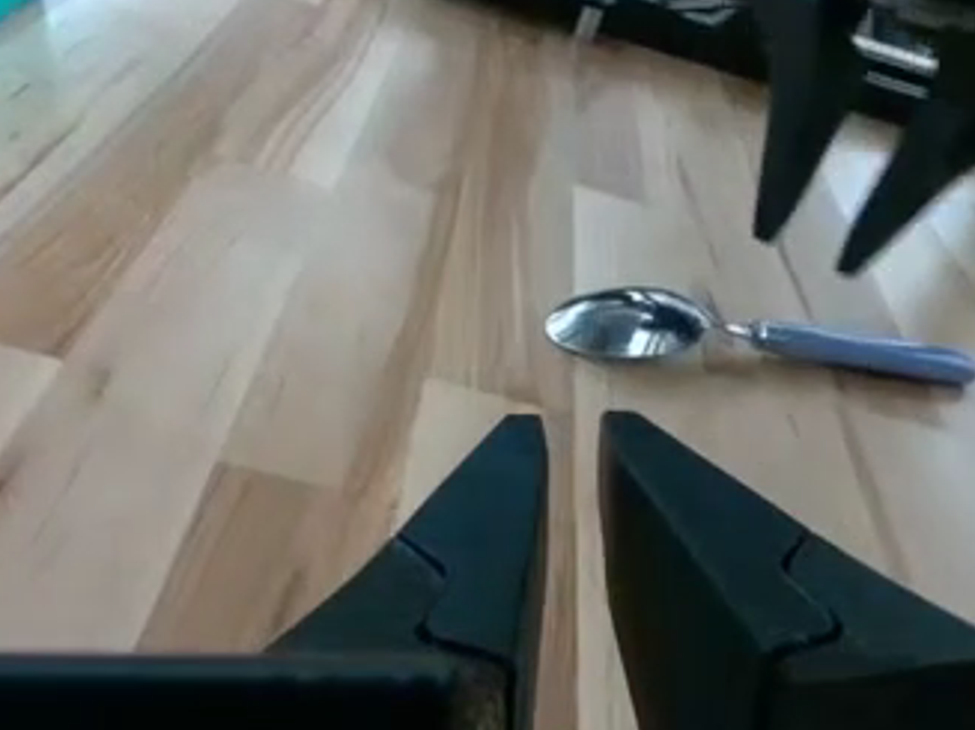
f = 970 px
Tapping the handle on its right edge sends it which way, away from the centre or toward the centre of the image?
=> toward the centre
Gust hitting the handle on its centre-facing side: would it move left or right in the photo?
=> right
